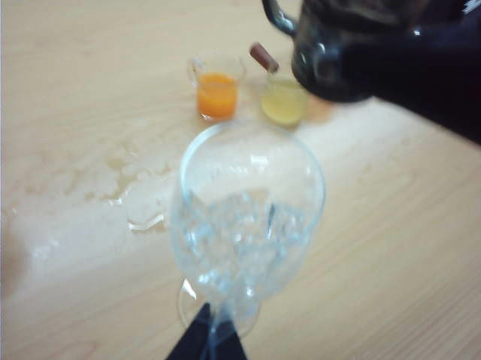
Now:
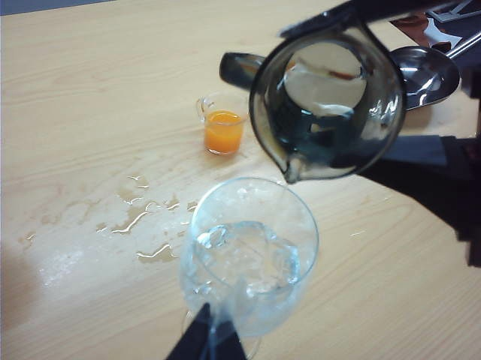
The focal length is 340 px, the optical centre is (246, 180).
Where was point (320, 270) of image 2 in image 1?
[320, 239]
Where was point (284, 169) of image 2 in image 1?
moved
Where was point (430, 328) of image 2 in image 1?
[432, 297]
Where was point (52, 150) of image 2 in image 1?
[35, 116]
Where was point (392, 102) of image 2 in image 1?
moved
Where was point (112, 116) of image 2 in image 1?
[98, 80]
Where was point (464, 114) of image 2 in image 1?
hidden
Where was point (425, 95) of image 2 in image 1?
hidden
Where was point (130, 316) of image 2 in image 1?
[122, 288]
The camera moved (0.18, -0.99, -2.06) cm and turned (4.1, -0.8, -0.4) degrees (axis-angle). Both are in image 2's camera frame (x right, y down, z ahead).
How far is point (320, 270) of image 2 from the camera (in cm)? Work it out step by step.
Match in image 1: (320, 239)
Lens distortion: small
With the camera's turn undone = (320, 239) rotated by (-4.1, 0.8, 0.4) degrees = (326, 265)
Shift in x = 326 - 320 = 6 px, too small to triangulate
Estimated depth ≈ 37.5 cm
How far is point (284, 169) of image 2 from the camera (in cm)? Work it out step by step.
Match in image 1: it moved, so can't triangulate
Estimated depth ≈ 14.8 cm
